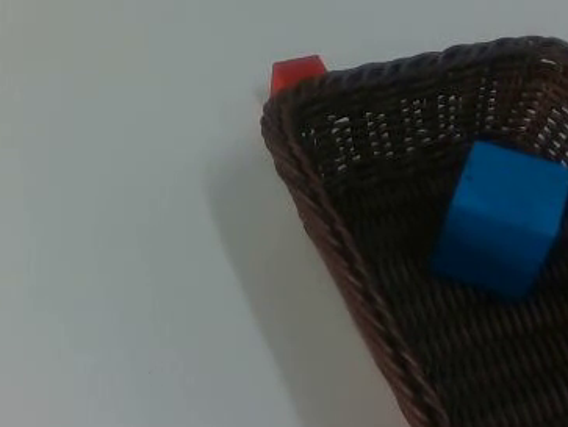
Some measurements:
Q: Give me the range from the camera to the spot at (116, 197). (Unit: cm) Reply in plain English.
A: Depth: 54.4 centimetres.
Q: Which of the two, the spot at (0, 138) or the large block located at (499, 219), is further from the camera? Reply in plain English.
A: The spot at (0, 138) lies farther out.
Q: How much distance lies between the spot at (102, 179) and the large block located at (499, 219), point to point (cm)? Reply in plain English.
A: About 22.6 centimetres.
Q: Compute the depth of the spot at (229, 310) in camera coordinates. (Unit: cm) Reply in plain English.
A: About 49.3 centimetres from the camera.
